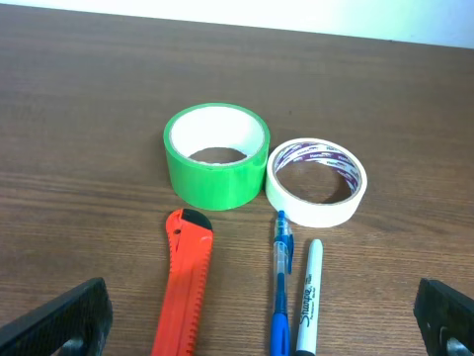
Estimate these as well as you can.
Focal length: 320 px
Operator: Suppose the picture is reflected across a vertical line. Would the blue pen seen at [280, 287] then sit to the right or left of the orange utility knife seen at [188, 282]?
Robot: left
Operator: Which side of the blue pen seen at [280, 287], right or left in the camera view, faces away from the orange utility knife seen at [188, 282]?
Robot: right
Operator: If the photo were mistakenly rotated 180 degrees and then flipped left-to-right, which side of centre would the black marker seen at [309, 296] be on, left or right?
Robot: right
